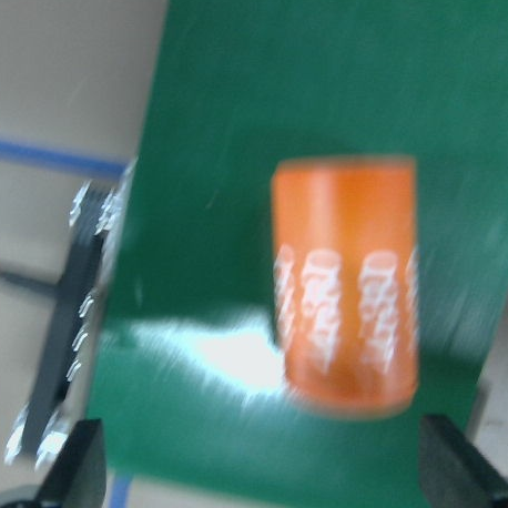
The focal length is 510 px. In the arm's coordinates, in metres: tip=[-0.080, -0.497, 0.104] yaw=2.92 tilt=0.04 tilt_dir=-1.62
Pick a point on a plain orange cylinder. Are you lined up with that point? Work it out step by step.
Plain orange cylinder: at (343, 209)
Spot straight below the gripper: (250, 382)
Gap right in the image ~ 0.028 m
Gap up in the image ~ 0.068 m
Image right, in the arm's axes = (cos(yaw), sin(yaw)) = (cos(2.92), sin(2.92)) = (-0.976, 0.220)
Image up, in the arm's axes = (-sin(yaw), cos(yaw)) = (-0.220, -0.976)
Move = gap right * image right + gap up * image up = 0.028 * (-0.976, 0.220) + 0.068 * (-0.220, -0.976) = (-0.042, -0.060) m
Target = tip + move = (-0.080, -0.497) + (-0.042, -0.060) = (-0.122, -0.557) m
Length of the move = sqrt((-0.042)**2 + (-0.060)**2) = 0.073 m
Lined up (within 0.02 m)? 0.073 >= 0.02, so no
